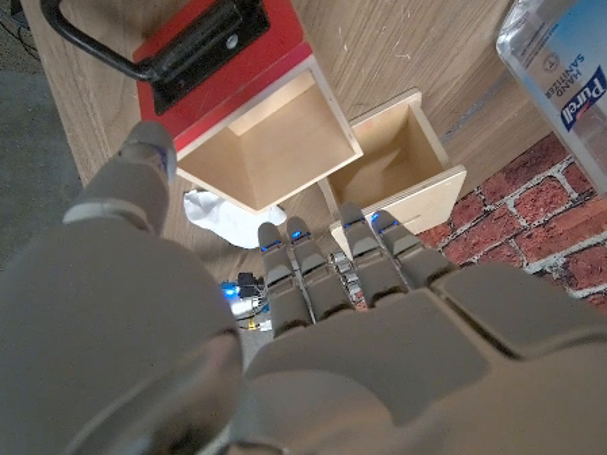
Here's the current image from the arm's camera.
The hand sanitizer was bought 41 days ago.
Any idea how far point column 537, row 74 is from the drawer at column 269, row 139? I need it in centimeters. Approx. 25.1 cm
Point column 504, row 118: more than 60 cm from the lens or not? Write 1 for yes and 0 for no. 0
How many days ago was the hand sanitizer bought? 41 days ago
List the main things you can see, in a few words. Robot hand, wooden drawers, black handle, hand sanitizer, white cloth, brick-patterned surface
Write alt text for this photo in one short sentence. A robotic hand reaches over a wooden table toward open wooden drawers.
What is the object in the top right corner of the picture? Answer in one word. Sanitizer
